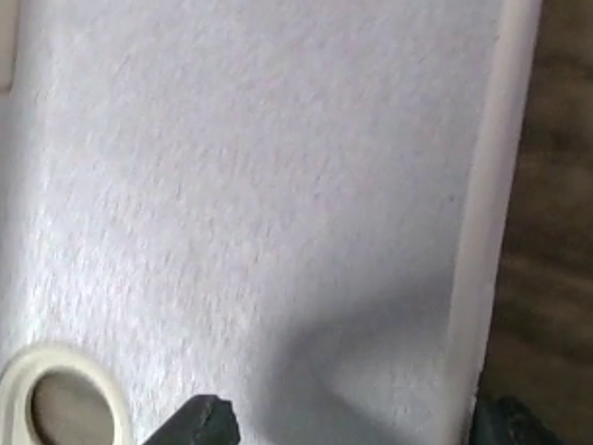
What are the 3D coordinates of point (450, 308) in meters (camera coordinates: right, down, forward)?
(0.020, 0.011, 0.096)

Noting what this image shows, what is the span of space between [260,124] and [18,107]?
0.132ft

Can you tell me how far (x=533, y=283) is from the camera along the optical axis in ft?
0.31

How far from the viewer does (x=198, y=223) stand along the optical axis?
0.349 ft

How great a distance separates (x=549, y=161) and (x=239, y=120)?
4.1 centimetres

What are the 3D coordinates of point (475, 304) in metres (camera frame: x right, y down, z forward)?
(0.023, 0.010, 0.095)

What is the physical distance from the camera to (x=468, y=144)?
0.09 m

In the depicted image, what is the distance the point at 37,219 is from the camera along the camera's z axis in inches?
4.60

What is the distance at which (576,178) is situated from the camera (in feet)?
0.29

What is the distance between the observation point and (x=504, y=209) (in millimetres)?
93

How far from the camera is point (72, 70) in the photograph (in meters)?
0.11

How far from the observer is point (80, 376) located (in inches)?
4.70

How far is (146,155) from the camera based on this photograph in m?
0.11

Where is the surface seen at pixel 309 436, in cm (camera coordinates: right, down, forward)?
(0.2, 2.9, 10.5)

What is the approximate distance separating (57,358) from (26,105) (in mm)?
39

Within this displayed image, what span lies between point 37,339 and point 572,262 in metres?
0.08

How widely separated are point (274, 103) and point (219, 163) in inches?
0.45

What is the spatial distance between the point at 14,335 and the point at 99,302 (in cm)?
1.8
